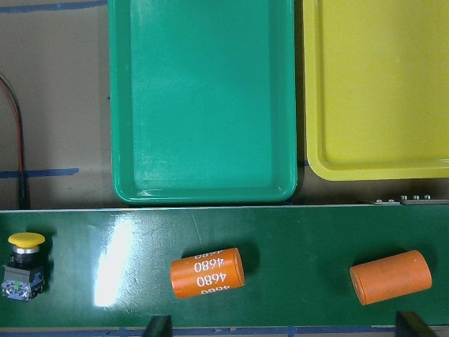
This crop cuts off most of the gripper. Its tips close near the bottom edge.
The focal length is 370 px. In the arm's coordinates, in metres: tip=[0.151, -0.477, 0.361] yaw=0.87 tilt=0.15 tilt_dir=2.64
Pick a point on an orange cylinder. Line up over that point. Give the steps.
Orange cylinder: pixel (402, 274)
Where the gripper would land: (272, 244)
Gap right in the image ≈ 0.152 m
Gap up in the image ≈ -0.036 m
Image right, in the arm's axes = (cos(yaw), sin(yaw)) = (cos(0.87), sin(0.87)) = (0.645, 0.764)
Image up, in the arm's axes = (-sin(yaw), cos(yaw)) = (-0.764, 0.645)
Move = gap right × image right + gap up × image up = 0.152 × (0.645, 0.764) + (-0.036) × (-0.764, 0.645) = (0.126, 0.093) m
New position = tip + move = (0.151, -0.477) + (0.126, 0.093) = (0.277, -0.384) m
Length of the move = √(0.126² + 0.093²) = 0.157 m
Already lined up (within 0.02 m)? 0.157 ≥ 0.02, so no
